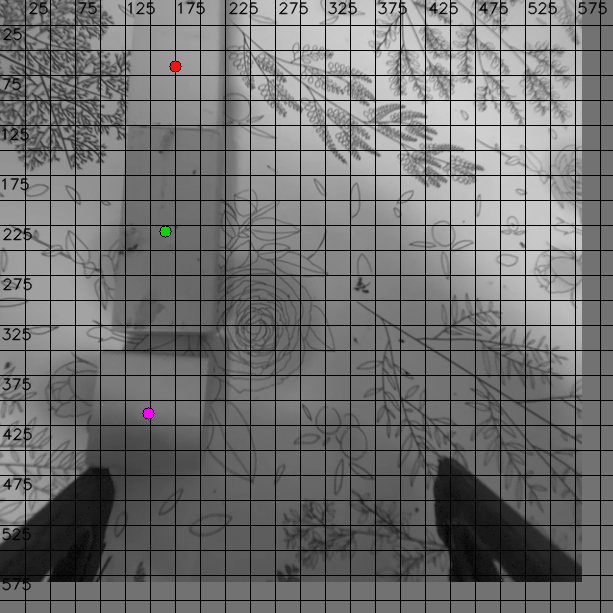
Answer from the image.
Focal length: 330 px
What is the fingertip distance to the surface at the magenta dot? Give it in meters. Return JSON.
{"value_m": 0.040}
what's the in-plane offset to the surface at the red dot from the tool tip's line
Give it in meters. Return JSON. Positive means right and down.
{"right_m": -0.034, "down_m": -0.103}
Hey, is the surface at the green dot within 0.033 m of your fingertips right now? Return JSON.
{"value": false}
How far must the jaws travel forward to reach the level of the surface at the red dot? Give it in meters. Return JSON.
{"value_m": 0.070}
